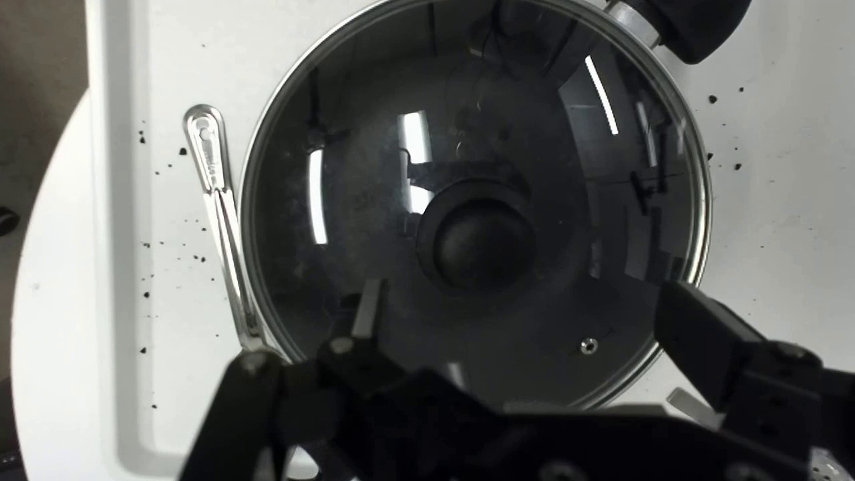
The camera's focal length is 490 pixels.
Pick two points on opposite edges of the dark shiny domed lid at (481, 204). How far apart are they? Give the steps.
Actual size ≈ 24.9 cm
Edges: (242, 204), (707, 204)
Size in pixels = 707 - 242 = 465 px
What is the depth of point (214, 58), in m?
0.35
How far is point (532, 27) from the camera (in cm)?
27.5
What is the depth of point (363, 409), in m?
0.10
